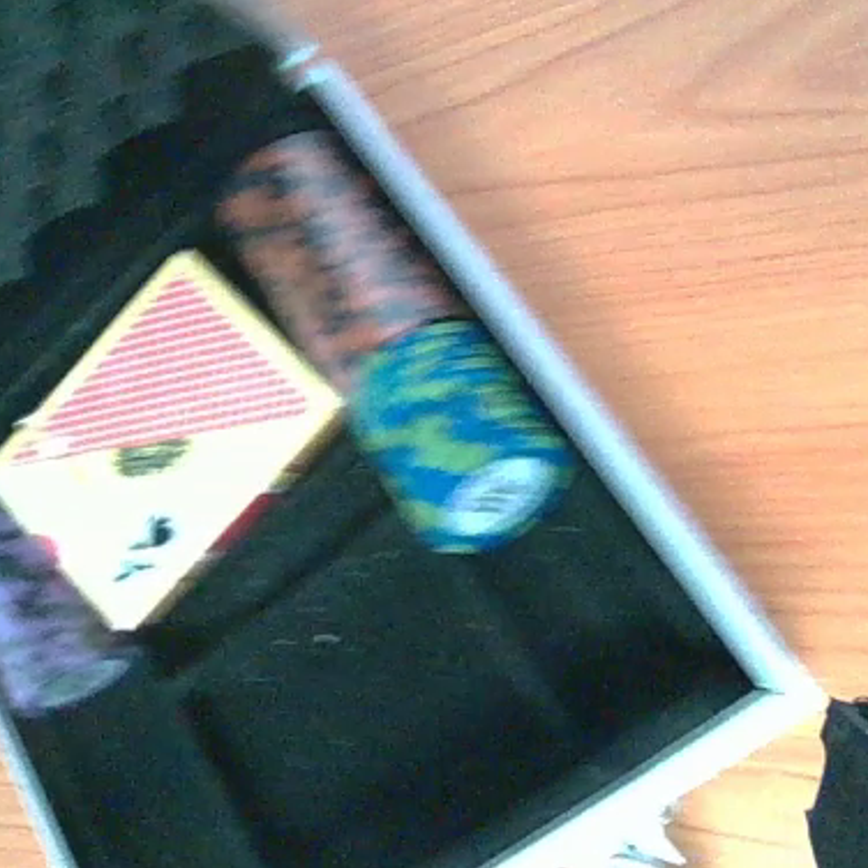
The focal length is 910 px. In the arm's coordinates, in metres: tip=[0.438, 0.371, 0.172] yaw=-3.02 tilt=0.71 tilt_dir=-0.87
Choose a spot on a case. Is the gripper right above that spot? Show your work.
Case: at (375, 730)
Spot straight below the gripper: (635, 633)
Offset right in the picture ~ -0.075 m
Offset up in the picture ~ -0.031 m
Picture right, in the arm's axes = (cos(yaw), sin(yaw)) = (cos(-3.02), sin(-3.02)) = (-0.993, -0.121)
Picture up, in the arm's axes = (-sin(yaw), cos(yaw)) = (0.121, -0.993)
Move = offset right * picture right + offset up * picture up = -0.075 * (-0.993, -0.121) + (-0.031) * (0.121, -0.993) = (0.071, 0.040) m
New position = tip + move = (0.438, 0.371) + (0.071, 0.040) = (0.509, 0.411) m
Length of the move = sqrt(0.071**2 + 0.040**2) = 0.081 m
Lined up (within 0.02 m)? 0.081 >= 0.02, so no
